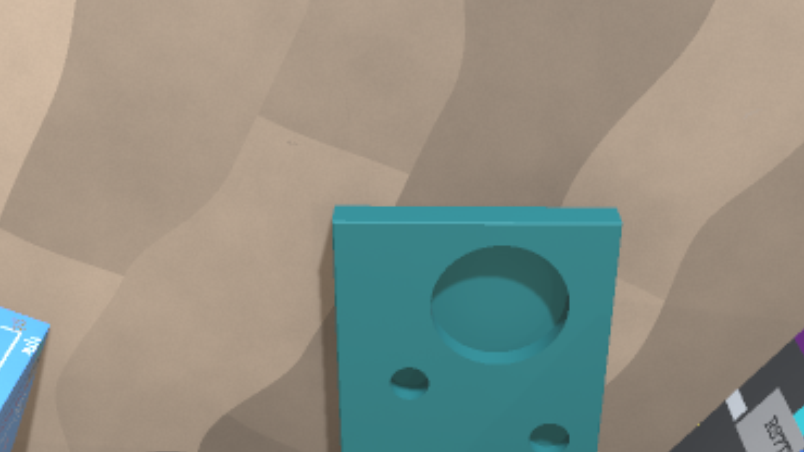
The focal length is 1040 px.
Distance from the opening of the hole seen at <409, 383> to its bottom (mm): 7
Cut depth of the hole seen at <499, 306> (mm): 7
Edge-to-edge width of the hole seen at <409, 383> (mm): 12
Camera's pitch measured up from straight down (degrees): 27
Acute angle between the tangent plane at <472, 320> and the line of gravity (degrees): 90
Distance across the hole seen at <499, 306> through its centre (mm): 41
